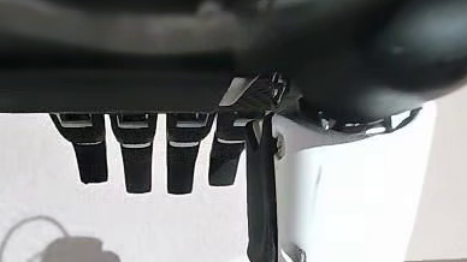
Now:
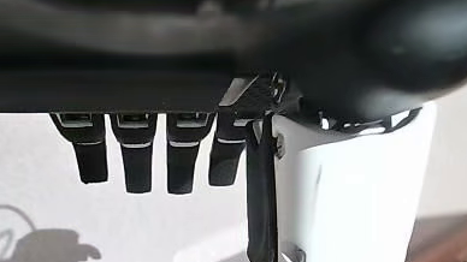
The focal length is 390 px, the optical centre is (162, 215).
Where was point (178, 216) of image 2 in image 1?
[190, 241]
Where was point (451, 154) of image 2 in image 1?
out of view
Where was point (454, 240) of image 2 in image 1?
out of view
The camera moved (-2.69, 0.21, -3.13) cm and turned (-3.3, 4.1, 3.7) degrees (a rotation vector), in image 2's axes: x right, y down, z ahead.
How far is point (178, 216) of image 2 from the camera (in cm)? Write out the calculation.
Match in image 1: (190, 241)
Lens distortion: small
With the camera's turn undone = (190, 241) rotated by (3.3, -4.1, -3.7) degrees = (163, 218)
Parallax in x = 163 - 178 = -15 px
Pixels from centre = 163 - 162 = 1 px
Depth = (focal length · move right - pixels from centre · move ahead) / parallax = (390 · (-2.69) - 1 · (-3.13)) / (-15) = (-1049.1 - (-3.13)) / (-15) = -1045.97 / (-15) = 69.7 cm
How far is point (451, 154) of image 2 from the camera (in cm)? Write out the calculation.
Match in image 1: out of view, so can't triangulate
Depth by eye ≈ 91.5 cm
